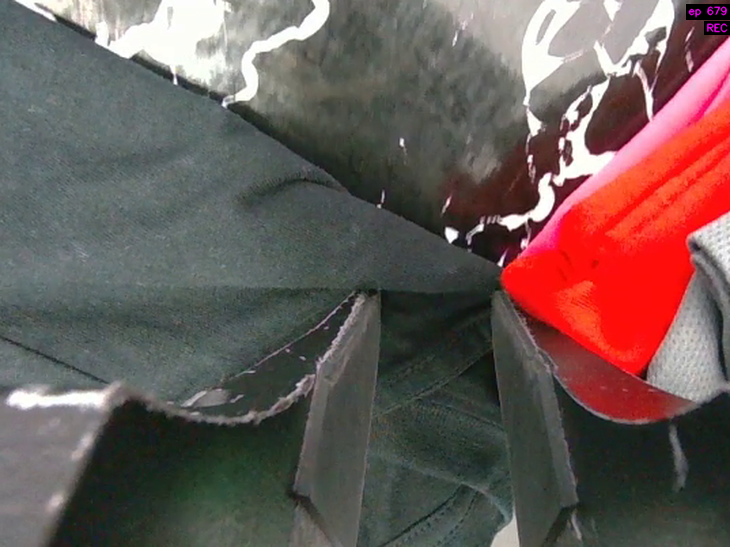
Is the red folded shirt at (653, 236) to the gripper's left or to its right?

Right.

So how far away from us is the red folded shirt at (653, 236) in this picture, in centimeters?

11.5 cm.

